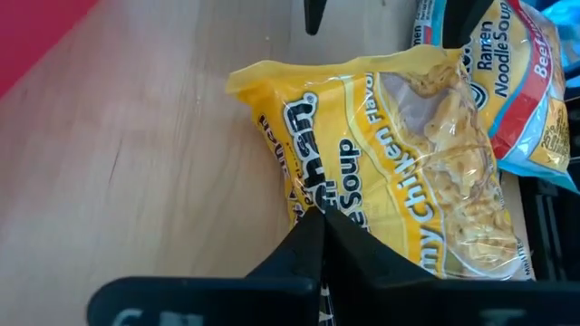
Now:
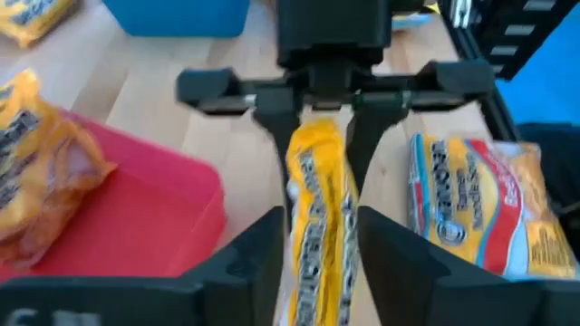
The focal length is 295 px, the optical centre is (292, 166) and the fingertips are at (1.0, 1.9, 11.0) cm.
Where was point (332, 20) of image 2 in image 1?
out of view
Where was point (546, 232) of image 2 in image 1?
[563, 114]
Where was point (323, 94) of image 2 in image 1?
out of view
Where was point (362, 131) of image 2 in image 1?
out of view
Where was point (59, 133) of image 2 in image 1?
out of view
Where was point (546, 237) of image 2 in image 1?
[561, 120]
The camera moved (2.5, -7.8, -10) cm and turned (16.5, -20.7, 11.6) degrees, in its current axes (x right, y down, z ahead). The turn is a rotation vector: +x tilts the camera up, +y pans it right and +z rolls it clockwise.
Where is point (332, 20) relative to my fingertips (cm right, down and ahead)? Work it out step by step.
Match in image 1: out of view, so can't triangulate
Depth ≈ 12.5 cm
Right of the camera = (x - centre x) × depth / focal length = (332 - 292) × 12.5 / 295 = 1.7 cm
Down from the camera = (y - centre y) × depth / focal length = (20 - 166) × 12.5 / 295 = -6.2 cm
Offset = (right, down, depth) - fingertips = (1.7, -6.2, 12.5) - (1.0, 1.9, 11.0) = (0.7, -8.1, 1.5) cm
Would closing now pinch that exact spot? no
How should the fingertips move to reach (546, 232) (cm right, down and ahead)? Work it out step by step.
Match in image 1: (563, 114)
Lens distortion: small
Without the rotation = (563, 114) rotated by (-16.5, 20.7, -11.6) degrees = (825, 99)
Shift in x = 825 - 546 = 279 px
Pixels from centre = 825 - 292 = 533 px
Depth = (focal length × move right - pixels from centre × move ahead) / shift = (295 × 2.5 - 533 × (-10)) / 279 = (737.5 - (-5330)) / 279 = 6067.5 / 279 = 21.7 cm
Right of the camera ≈ 19.0 cm
Down from the camera ≈ 5.0 cm
Offset = (right, down, depth) - fingertips = (19.0, 5.0, 21.7) - (1.0, 1.9, 11.0) = (18.0, 3.1, 10.7) cm
Would closing now pinch that exact spot? no
